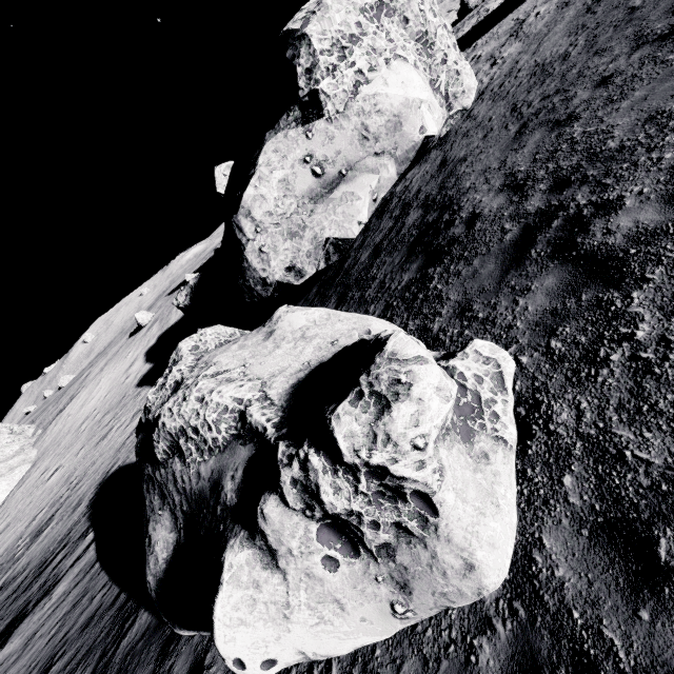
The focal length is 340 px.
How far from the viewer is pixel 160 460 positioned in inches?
179

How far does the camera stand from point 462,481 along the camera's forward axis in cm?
236

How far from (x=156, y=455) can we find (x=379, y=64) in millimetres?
14745

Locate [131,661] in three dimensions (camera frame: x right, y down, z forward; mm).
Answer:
(-3401, 5366, 5566)

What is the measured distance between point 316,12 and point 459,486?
1604 centimetres

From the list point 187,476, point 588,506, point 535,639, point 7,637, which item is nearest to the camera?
point 535,639

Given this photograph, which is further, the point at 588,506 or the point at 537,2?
the point at 537,2

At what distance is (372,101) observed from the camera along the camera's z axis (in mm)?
12555

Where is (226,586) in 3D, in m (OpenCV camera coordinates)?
(-0.91, 2.06, 2.79)

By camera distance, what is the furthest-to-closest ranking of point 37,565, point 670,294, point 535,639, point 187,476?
point 37,565
point 187,476
point 670,294
point 535,639

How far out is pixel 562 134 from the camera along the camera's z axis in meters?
7.22

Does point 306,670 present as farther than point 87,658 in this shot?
No

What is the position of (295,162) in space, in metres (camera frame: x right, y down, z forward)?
(-1.67, -7.01, 13.55)

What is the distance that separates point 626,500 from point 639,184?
4260 mm

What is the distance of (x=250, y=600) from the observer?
9.05ft

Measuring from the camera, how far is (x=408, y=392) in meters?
2.22

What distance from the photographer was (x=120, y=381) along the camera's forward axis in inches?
1379

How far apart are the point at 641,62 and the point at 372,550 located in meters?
10.2

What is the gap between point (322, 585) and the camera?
2656 millimetres

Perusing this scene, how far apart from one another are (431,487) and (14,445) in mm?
54751

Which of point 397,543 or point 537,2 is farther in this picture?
point 537,2

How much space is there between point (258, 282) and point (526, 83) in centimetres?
1255

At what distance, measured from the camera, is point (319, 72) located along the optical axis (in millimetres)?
12406
